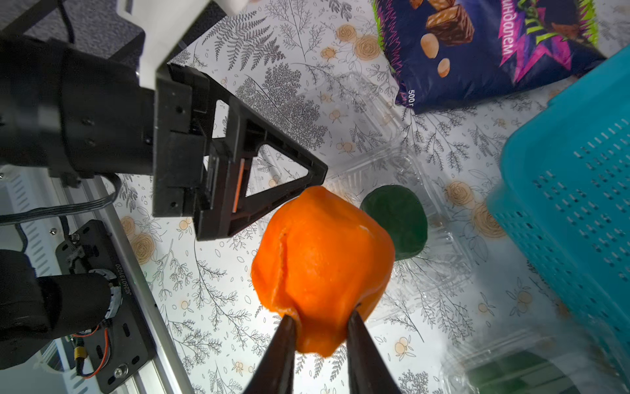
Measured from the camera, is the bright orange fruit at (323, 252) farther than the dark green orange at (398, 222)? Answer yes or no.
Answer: No
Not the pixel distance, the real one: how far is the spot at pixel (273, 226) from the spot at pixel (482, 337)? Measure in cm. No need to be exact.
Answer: Roughly 25 centimetres
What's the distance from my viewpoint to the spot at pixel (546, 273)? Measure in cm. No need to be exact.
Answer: Roughly 21 centimetres
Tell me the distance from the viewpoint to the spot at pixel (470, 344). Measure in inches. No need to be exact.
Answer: Roughly 9 inches
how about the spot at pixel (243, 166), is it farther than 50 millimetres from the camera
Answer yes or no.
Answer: Yes
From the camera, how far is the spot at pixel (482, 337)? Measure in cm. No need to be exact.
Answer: Roughly 22 centimetres
